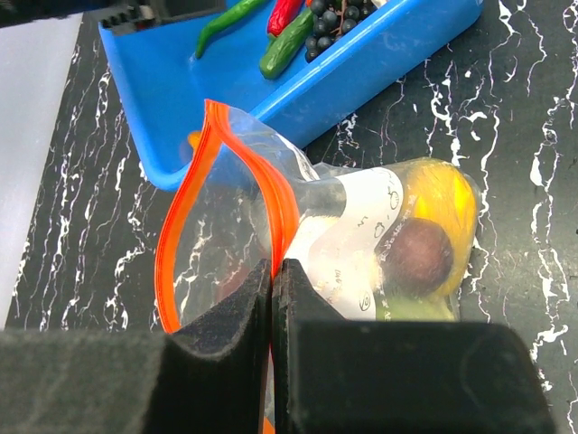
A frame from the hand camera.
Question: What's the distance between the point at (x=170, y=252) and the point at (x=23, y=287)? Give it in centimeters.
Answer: 59.0 centimeters

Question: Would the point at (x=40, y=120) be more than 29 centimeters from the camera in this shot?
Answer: Yes

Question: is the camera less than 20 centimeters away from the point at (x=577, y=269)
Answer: No

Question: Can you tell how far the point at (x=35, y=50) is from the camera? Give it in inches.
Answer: 28.1 inches

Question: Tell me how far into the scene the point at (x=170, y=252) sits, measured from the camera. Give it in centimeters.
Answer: 21.6 centimeters

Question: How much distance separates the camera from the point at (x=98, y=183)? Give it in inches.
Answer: 24.4 inches

